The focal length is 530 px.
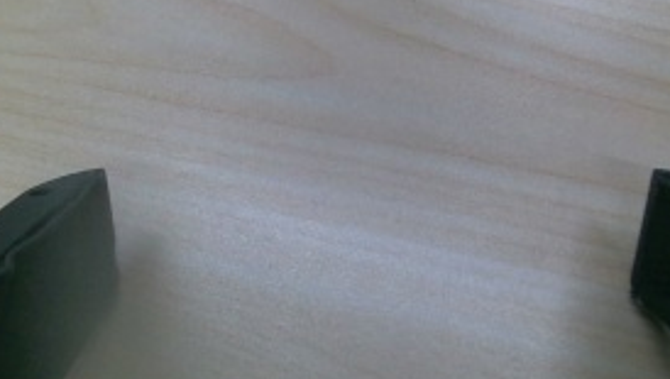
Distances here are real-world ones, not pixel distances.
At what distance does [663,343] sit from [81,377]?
105 mm

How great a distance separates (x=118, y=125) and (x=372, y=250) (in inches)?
2.47

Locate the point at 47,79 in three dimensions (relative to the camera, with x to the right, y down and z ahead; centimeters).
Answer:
(-6.7, -2.6, 12.2)

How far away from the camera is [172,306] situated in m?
0.10

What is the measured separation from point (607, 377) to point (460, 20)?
8.1cm

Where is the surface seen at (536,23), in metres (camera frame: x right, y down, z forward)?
(0.048, -0.040, 0.124)

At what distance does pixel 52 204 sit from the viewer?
0.220 ft

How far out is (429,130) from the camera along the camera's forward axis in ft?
0.38

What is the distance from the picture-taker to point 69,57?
12.4 cm

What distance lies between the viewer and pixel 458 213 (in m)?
0.11

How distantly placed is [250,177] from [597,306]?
0.07 metres

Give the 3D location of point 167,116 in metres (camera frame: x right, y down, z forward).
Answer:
(-0.038, -0.017, 0.118)

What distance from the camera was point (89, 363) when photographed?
0.09m

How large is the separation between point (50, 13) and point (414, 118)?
94 millimetres

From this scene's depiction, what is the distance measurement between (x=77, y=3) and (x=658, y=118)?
0.459 feet

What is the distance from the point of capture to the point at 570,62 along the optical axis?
0.12 meters

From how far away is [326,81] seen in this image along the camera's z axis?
120 millimetres

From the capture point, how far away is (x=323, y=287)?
0.347ft
